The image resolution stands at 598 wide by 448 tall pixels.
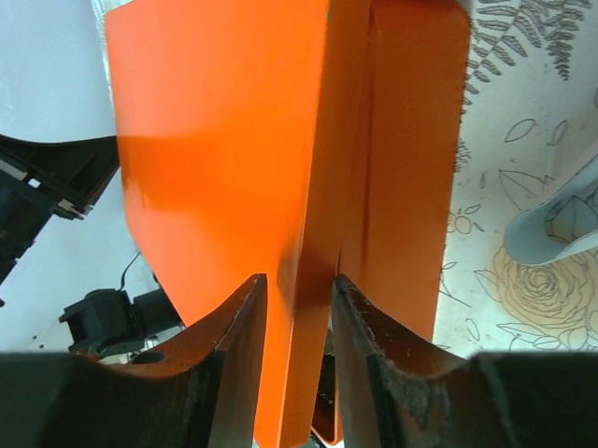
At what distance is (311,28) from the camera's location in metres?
0.118

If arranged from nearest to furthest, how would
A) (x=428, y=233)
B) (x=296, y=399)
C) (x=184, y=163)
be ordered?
(x=296, y=399), (x=428, y=233), (x=184, y=163)

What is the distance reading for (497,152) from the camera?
15.4cm

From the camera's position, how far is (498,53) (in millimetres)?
145

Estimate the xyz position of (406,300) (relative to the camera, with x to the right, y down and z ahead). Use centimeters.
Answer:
(4.9, 3.4, 18.1)

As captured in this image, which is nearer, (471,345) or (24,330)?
(471,345)

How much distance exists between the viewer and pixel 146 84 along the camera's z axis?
0.932 feet

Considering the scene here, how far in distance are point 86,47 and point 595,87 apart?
0.761 metres

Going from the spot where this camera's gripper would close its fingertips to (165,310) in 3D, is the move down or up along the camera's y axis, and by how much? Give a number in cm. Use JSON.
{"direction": "down", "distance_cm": 10.6}

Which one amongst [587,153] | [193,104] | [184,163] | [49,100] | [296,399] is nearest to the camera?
[587,153]

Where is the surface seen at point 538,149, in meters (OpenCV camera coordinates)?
(0.085, -0.026, 0.142)

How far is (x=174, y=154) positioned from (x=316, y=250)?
5.66 inches

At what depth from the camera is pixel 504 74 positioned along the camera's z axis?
145 mm

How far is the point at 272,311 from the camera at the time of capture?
0.504 ft

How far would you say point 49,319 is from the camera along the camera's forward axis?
812 millimetres

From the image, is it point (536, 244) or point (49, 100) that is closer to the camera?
point (536, 244)

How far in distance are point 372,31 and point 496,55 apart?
52 mm

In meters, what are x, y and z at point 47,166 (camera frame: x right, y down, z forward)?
(-0.229, -0.052, 0.366)

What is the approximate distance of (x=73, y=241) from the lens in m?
0.788

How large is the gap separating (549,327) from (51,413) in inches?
6.73

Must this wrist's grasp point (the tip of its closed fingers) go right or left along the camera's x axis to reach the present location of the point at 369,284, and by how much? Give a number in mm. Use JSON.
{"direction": "right", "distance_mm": 29}

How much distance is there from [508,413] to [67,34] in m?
0.812

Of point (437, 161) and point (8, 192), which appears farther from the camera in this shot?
point (8, 192)

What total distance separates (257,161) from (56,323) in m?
0.519

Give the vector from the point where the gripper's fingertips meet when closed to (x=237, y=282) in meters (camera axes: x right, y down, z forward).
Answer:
(-0.027, 0.006, 0.033)

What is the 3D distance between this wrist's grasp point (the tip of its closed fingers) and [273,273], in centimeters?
1.0

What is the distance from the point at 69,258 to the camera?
0.796m
